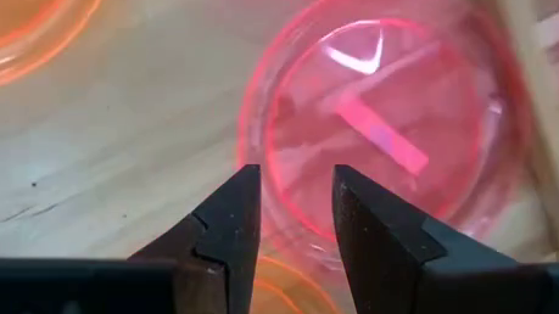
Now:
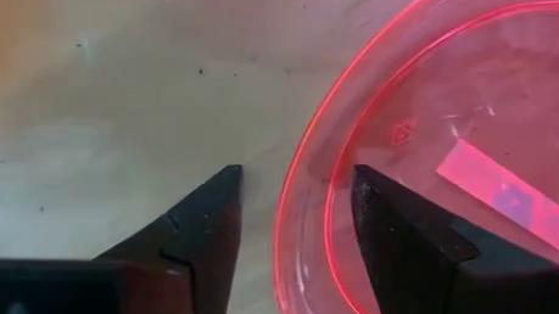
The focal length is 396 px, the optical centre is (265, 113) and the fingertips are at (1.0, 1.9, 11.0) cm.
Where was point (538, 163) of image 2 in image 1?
[397, 113]
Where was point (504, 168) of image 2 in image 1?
[375, 114]
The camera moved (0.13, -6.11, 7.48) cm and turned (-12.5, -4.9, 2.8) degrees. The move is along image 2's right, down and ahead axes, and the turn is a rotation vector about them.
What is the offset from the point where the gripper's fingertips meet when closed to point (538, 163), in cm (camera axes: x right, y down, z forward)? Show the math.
In image 1: (397, 113)
Lens distortion: small
Corrected for the turn = (397, 113) rotated by (12.5, 4.9, -2.8) degrees = (438, 16)
Parallax in y = 16 − 163 = -147 px
Pixels from centre = 16 − 113 = -97 px
Depth = (focal length × move down − pixels from centre × move ahead) / parallax = (396 × (-6.11) − (-97) × 7.48) / (-147) = (-2419.56 − (-725.56)) / (-147) = -1694 / (-147) = 11.5 cm
Right of the camera = (x − centre x) × depth / focal length = (538 − 265) × 11.5 / 396 = 7.9 cm
Down from the camera = (y − centre y) × depth / focal length = (163 − 113) × 11.5 / 396 = 1.5 cm
From the fingertips = (right, down, depth) − fingertips = (7.9, 1.5, 11.5) − (1.0, 1.9, 11.0) = (6.9, -0.4, 0.5) cm
Between the fingers? no
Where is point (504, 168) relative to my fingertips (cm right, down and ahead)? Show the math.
In image 1: (375, 114)
Lens distortion: small
Corrected for the turn = (375, 114) rotated by (12.5, 4.9, -2.8) degrees = (414, 18)
Parallax in y = 18 − 168 = -150 px
Pixels from centre = 18 − 113 = -95 px
Depth = (focal length × move down − pixels from centre × move ahead) / parallax = (396 × (-6.11) − (-95) × 7.48) / (-150) = (-2419.56 − (-710.6)) / (-150) = -1708.96 / (-150) = 11.4 cm
Right of the camera = (x − centre x) × depth / focal length = (504 − 265) × 11.4 / 396 = 6.9 cm
Down from the camera = (y − centre y) × depth / focal length = (168 − 113) × 11.4 / 396 = 1.6 cm
From the fingertips = (right, down, depth) − fingertips = (6.9, 1.6, 11.4) − (1.0, 1.9, 11.0) = (5.9, -0.3, 0.4) cm
Between the fingers? no
